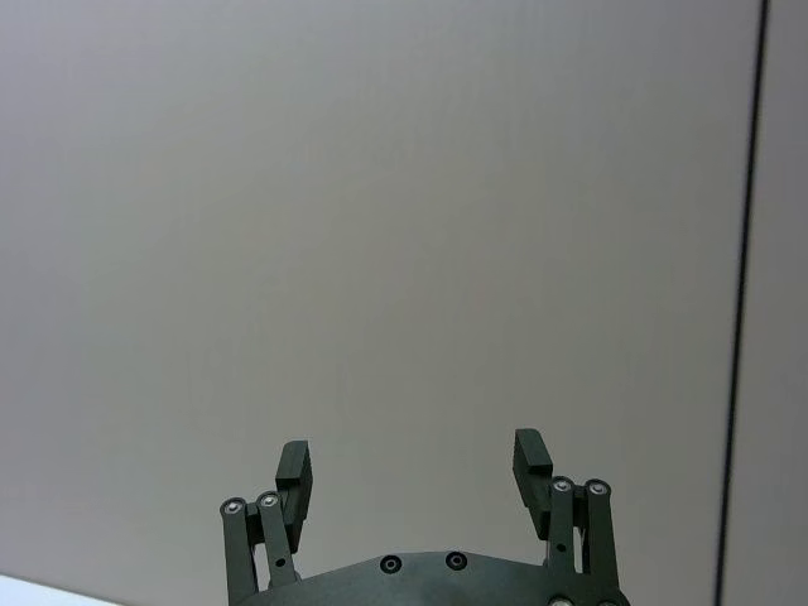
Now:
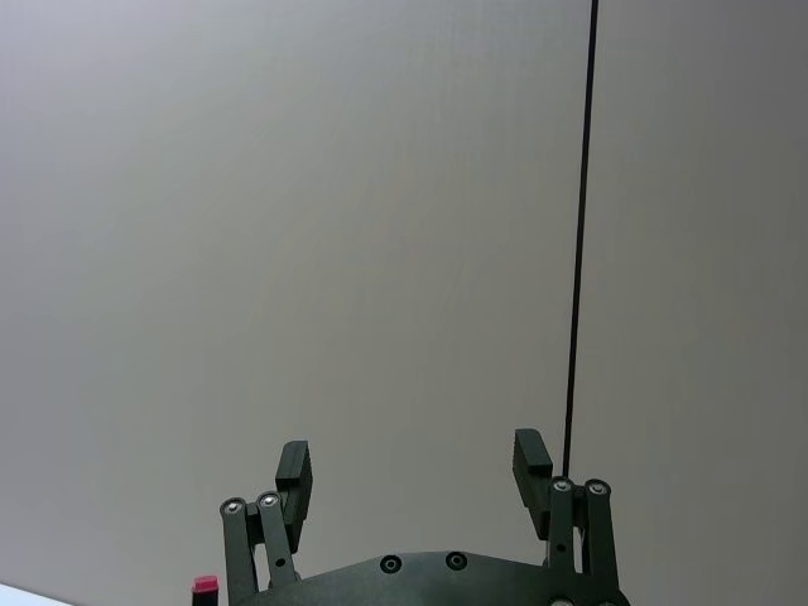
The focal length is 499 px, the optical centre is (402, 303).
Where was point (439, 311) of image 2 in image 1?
[564, 236]
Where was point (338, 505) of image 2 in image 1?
[434, 480]
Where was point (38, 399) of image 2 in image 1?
[52, 369]
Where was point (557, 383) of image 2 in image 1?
[723, 318]
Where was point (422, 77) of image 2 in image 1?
out of view
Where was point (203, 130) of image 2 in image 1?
[243, 27]
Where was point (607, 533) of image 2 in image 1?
on the gripper
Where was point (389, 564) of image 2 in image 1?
on the gripper
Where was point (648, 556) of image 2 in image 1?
out of view
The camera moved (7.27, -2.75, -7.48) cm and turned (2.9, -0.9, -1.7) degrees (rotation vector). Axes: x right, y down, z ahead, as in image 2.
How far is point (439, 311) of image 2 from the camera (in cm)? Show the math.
Match in image 1: (564, 236)
Lens distortion: small
With the camera's turn undone = (564, 236) rotated by (-2.9, 0.9, 1.7) degrees = (573, 266)
Parallax in x = 573 − 439 = 134 px
Pixels from centre = 573 − 402 = 171 px
Depth = (focal length × move right − pixels from centre × move ahead) ÷ parallax = (499 × 7.27 − 171 × (-7.48)) ÷ 134 = (3627.73 − (-1279.08)) ÷ 134 = 4906.81 ÷ 134 = 36.6 cm
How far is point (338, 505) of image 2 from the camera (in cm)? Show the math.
Match in image 1: (434, 480)
Lens distortion: small
With the camera's turn undone = (434, 480) rotated by (-2.9, 0.9, 1.7) degrees = (437, 510)
Parallax in x = 437 − 338 = 99 px
Pixels from centre = 437 − 402 = 35 px
Depth = (focal length × move right − pixels from centre × move ahead) ÷ parallax = (499 × 7.27 − 35 × (-7.48)) ÷ 99 = (3627.73 − (-261.8)) ÷ 99 = 3889.53 ÷ 99 = 39.3 cm
